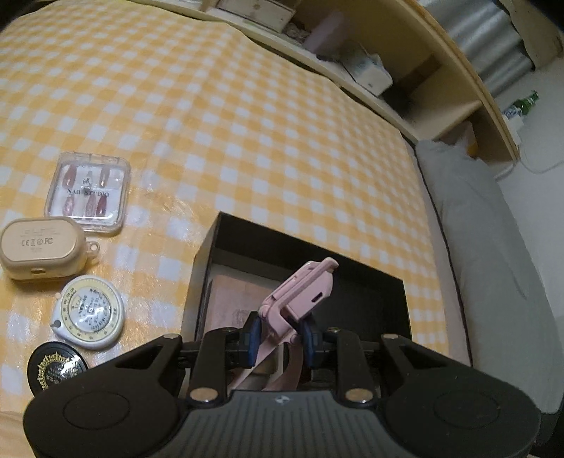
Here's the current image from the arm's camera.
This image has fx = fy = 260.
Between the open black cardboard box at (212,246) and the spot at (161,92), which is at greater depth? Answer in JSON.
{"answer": "spot at (161,92)"}
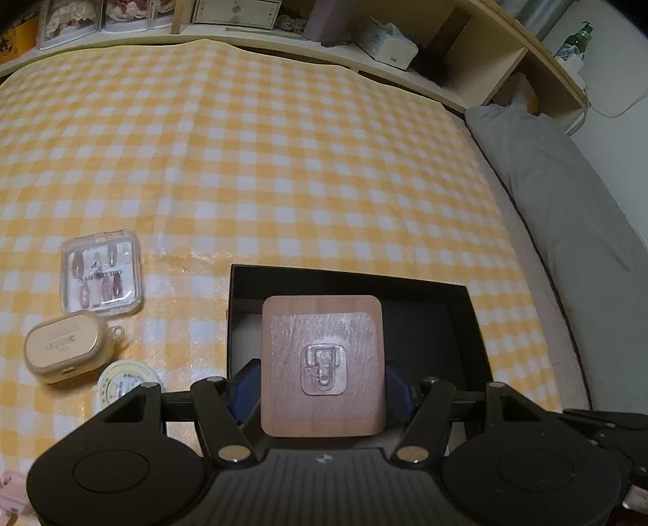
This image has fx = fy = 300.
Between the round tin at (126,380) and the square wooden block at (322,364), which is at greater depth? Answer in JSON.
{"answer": "round tin"}
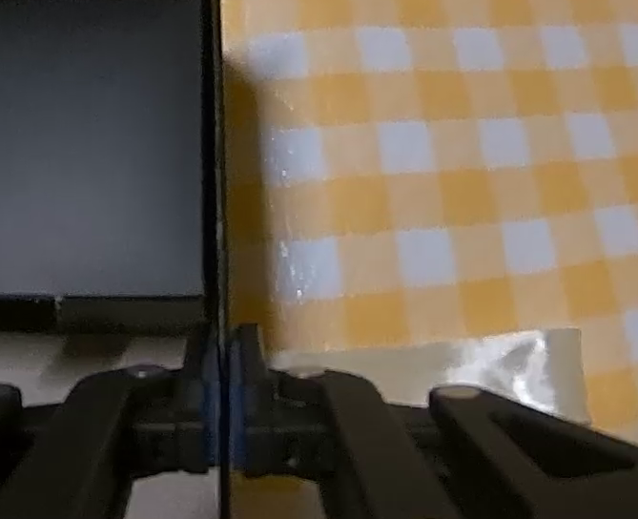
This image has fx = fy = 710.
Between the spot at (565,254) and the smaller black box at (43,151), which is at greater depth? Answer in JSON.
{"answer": "spot at (565,254)"}
